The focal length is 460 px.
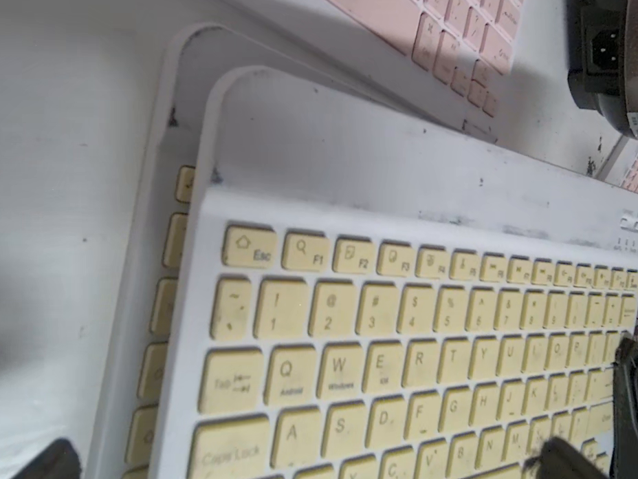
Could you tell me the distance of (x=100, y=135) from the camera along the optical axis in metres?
0.10

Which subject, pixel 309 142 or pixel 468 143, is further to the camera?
pixel 468 143

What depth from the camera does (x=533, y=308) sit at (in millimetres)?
188

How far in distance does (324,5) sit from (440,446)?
13.9cm

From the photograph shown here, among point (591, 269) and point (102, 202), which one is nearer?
point (102, 202)

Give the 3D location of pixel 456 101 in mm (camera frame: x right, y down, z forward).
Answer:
(61, -58, 203)

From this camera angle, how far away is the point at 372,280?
0.435ft

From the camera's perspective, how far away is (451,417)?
0.16 m

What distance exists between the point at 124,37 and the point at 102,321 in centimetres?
6.4

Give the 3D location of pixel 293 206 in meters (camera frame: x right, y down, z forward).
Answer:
(-0.006, -0.008, 0.113)

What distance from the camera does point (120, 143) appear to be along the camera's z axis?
4.23 inches

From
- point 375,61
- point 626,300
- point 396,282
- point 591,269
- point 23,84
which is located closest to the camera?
point 23,84

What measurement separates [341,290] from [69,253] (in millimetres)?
67

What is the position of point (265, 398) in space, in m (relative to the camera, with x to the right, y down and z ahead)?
(-0.013, 0.036, 0.116)

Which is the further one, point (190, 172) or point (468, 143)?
point (468, 143)

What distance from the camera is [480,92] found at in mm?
218

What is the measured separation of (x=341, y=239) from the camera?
0.12 metres

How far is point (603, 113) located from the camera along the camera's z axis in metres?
0.31

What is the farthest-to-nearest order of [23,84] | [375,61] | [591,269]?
[591,269], [375,61], [23,84]

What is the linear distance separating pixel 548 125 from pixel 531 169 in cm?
14.8

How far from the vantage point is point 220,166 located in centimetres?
10.0

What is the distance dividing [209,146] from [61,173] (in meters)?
0.03

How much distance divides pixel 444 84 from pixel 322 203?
0.11 metres
